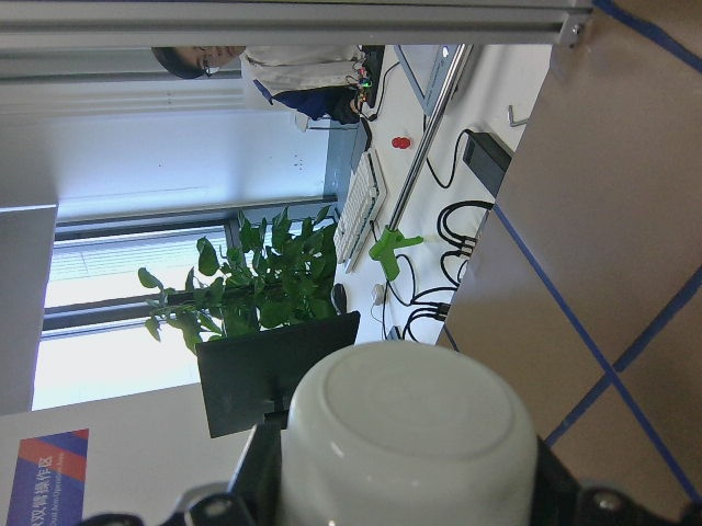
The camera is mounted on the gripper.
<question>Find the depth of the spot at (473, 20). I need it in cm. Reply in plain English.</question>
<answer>Relative to the camera, the spot at (473, 20) sits at a depth of 40.2 cm.</answer>
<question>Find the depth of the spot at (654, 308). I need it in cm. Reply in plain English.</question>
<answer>Relative to the camera, the spot at (654, 308) sits at a depth of 41.5 cm.</answer>
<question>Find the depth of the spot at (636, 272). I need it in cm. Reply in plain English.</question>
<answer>Relative to the camera, the spot at (636, 272) sits at a depth of 42.7 cm.</answer>
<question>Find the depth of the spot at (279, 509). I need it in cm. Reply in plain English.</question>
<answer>Relative to the camera, the spot at (279, 509) sits at a depth of 12.5 cm.</answer>
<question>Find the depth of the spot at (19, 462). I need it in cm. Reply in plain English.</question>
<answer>Relative to the camera, the spot at (19, 462) sits at a depth of 229.1 cm.</answer>
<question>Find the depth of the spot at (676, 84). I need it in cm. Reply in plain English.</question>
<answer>Relative to the camera, the spot at (676, 84) sits at a depth of 37.1 cm.</answer>
